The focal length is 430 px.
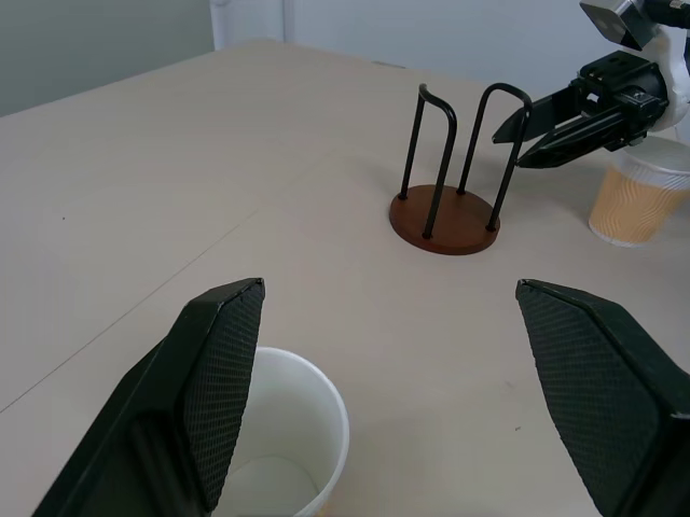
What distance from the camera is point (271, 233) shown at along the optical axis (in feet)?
1.267

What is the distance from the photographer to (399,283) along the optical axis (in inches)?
13.51

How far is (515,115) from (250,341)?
332mm

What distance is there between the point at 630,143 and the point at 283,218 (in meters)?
0.297

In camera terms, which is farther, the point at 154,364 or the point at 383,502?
the point at 383,502

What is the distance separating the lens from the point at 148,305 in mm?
319

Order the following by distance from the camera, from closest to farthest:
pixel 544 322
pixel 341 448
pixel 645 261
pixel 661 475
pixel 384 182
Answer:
pixel 661 475, pixel 544 322, pixel 341 448, pixel 645 261, pixel 384 182

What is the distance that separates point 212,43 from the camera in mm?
944

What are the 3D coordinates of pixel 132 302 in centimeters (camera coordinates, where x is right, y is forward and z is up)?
(-16.3, 32.1, -3.2)

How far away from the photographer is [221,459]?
0.241 feet

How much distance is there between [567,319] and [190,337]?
0.226ft

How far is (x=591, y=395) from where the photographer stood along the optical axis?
0.239 ft

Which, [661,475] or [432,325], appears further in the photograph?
[432,325]

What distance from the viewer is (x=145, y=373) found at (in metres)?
0.063

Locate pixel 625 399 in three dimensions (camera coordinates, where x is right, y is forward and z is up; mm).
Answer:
(43, 64, -21)

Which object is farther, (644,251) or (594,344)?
(644,251)

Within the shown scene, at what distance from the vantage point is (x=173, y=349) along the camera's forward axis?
0.066 m

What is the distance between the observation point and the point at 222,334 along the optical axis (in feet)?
0.245

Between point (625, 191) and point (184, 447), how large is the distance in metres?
0.403

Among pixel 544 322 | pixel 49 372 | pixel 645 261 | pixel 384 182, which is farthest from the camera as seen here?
pixel 384 182

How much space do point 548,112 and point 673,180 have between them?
11.1 centimetres

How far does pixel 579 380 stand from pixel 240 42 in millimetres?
1069

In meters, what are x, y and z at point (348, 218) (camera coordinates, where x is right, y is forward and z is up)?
(0.002, 0.407, 0.040)
